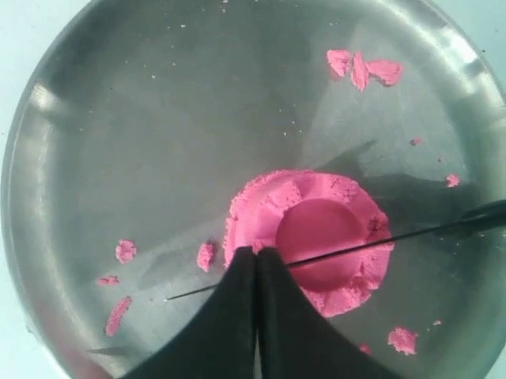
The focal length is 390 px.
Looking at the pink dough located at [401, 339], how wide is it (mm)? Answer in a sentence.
The pink dough located at [401, 339] has a width of 15 mm.
